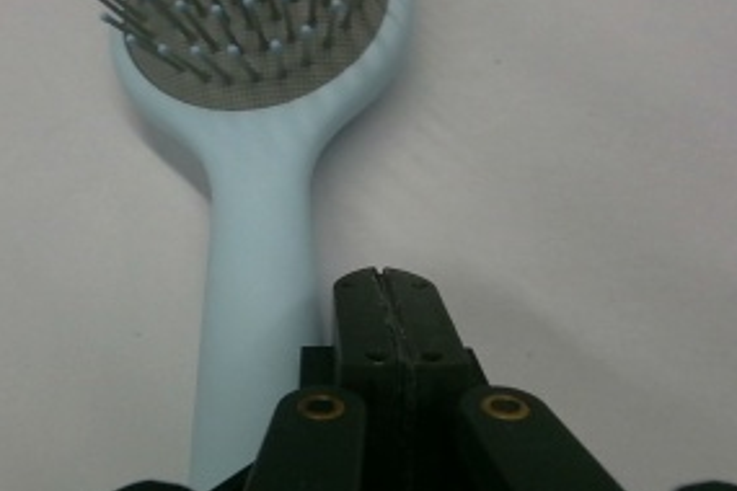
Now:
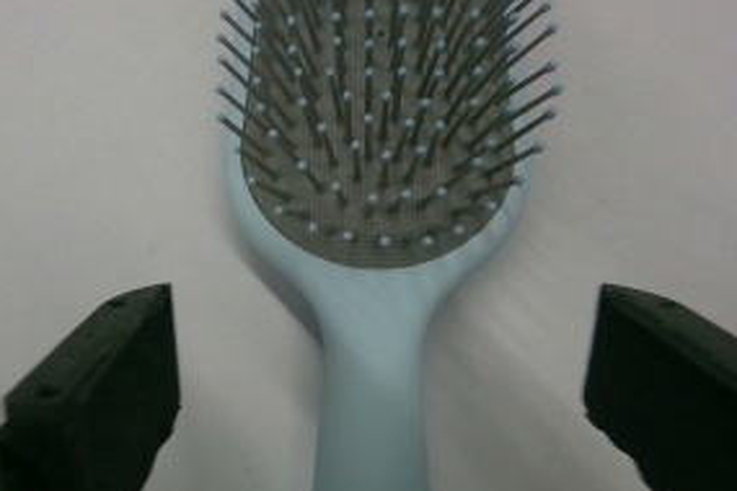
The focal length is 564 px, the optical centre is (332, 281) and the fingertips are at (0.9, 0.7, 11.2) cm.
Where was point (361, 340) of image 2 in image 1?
[240, 182]
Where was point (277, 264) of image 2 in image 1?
[159, 121]
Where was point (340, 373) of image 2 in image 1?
[220, 217]
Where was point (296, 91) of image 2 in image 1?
out of view
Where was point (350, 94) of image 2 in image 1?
out of view
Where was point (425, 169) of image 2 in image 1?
[292, 4]
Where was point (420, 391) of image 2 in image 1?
[307, 222]
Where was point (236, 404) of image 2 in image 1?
[128, 271]
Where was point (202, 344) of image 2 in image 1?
[96, 217]
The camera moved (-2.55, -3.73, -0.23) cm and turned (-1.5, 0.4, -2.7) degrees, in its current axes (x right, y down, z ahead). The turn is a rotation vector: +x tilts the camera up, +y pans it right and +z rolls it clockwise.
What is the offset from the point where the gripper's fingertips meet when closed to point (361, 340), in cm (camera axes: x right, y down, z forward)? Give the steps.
Same point in image 1: (240, 182)
Lens distortion: small
With the camera's turn undone = (240, 182) rotated by (1.5, -0.4, 2.7) degrees = (241, 162)
Parallax in y = 162 − 340 = -178 px
Pixels from centre = 162 − 281 = -119 px
Depth = (focal length × move down − pixels from centre × move ahead) ÷ parallax = (564 × (-3.73) − (-119) × (-0.23)) ÷ (-178) = (-2103.72 − 27.37) ÷ (-178) = -2131.09 ÷ (-178) = 12.0 cm
Right of the camera = (x − centre x) × depth ÷ focal length = (361 − 332) × 12.0 ÷ 564 = 0.6 cm
Down from the camera = (y − centre y) × depth ÷ focal length = (340 − 281) × 12.0 ÷ 564 = 1.3 cm
Offset = (right, down, depth) − fingertips = (0.6, 1.3, 12.0) − (0.9, 0.7, 11.2) = (-0.3, 0.6, 0.8) cm
Would closing now pinch that exact spot? maybe
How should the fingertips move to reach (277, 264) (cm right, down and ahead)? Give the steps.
Same point in image 1: (159, 121)
Lens distortion: small
With the camera's turn undone = (159, 121) rotated by (1.5, -0.4, 2.7) degrees = (161, 96)
Parallax in y = 96 − 264 = -168 px
Pixels from centre = 96 − 281 = -185 px
Depth = (focal length × move down − pixels from centre × move ahead) ÷ parallax = (564 × (-3.73) − (-185) × (-0.23)) ÷ (-168) = (-2103.72 − 42.55) ÷ (-168) = -2146.27 ÷ (-168) = 12.8 cm
Right of the camera = (x − centre x) × depth ÷ focal length = (277 − 332) × 12.8 ÷ 564 = -1.2 cm
Down from the camera = (y − centre y) × depth ÷ focal length = (264 − 281) × 12.8 ÷ 564 = -0.4 cm
Offset = (right, down, depth) − fingertips = (-1.2, -0.4, 12.8) − (0.9, 0.7, 11.2) = (-2.1, -1.1, 1.6) cm
Would closing now pinch that exact spot? no
